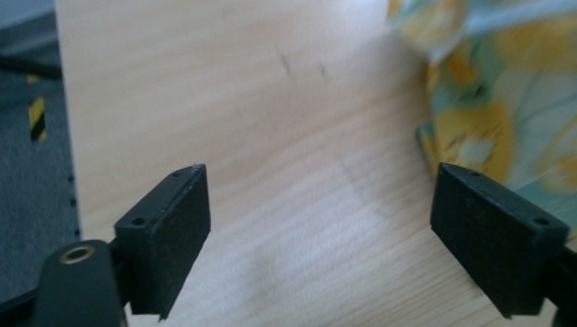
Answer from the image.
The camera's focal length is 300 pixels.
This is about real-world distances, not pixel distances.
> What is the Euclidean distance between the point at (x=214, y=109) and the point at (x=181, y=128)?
Measured point to point, the point at (x=214, y=109) and the point at (x=181, y=128) are 2.4 cm apart.
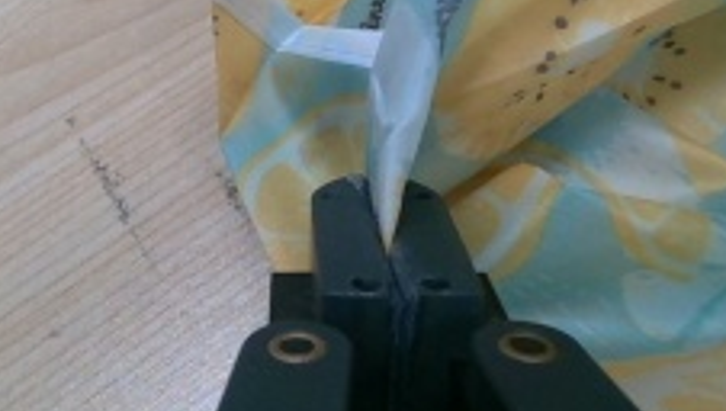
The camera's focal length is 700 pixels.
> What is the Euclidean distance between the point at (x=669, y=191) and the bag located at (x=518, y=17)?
Measured point to point, the point at (x=669, y=191) and the bag located at (x=518, y=17) are 3.8 cm apart.
